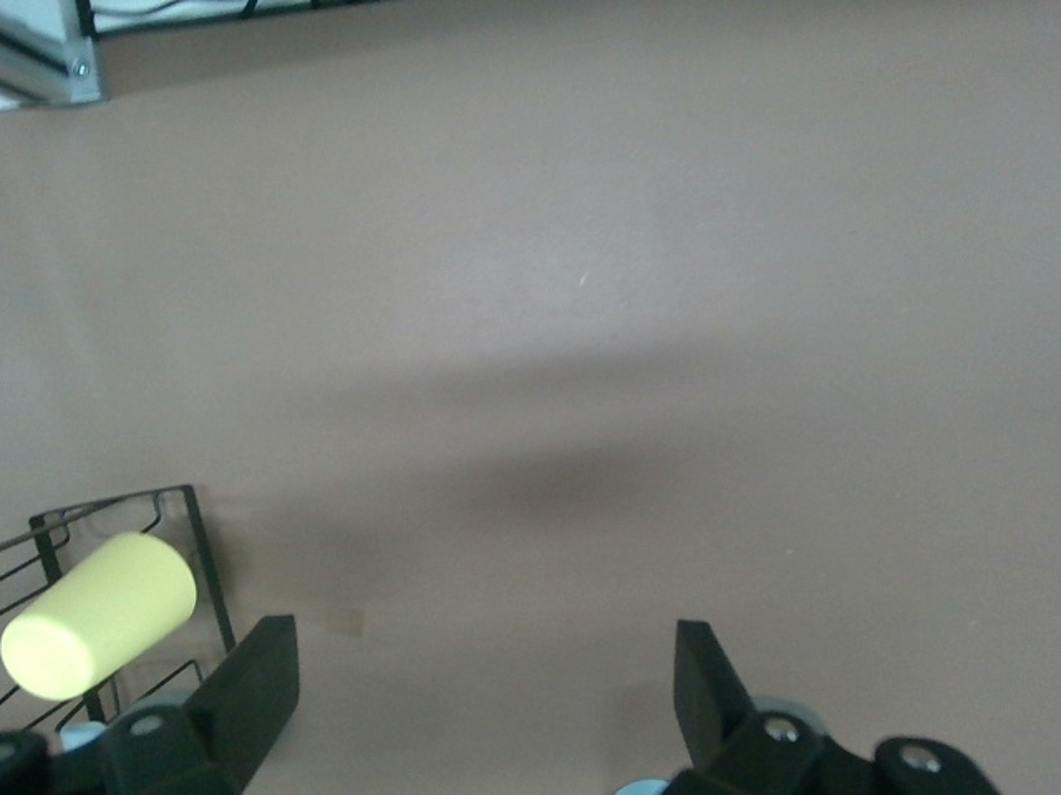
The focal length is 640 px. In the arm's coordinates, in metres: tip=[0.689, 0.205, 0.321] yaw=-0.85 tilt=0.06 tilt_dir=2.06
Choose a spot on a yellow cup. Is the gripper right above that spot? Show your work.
Yellow cup: at (95, 613)
Where the gripper would land: (540, 434)
Gap right in the image ≈ -0.255 m
Gap up in the image ≈ -0.084 m
Image right, in the arm's axes = (cos(yaw), sin(yaw)) = (cos(-0.85), sin(-0.85)) = (0.660, -0.751)
Image up, in the arm's axes = (-sin(yaw), cos(yaw)) = (0.751, 0.660)
Move = gap right × image right + gap up × image up = -0.255 × (0.660, -0.751) + (-0.084) × (0.751, 0.660) = (-0.231, 0.136) m
New position = tip + move = (0.689, 0.205) + (-0.231, 0.136) = (0.458, 0.341) m
Distance to move = √((-0.231)² + 0.136²) = 0.268 m
Lined up (within 0.02 m)? 0.268 ≥ 0.02, so no
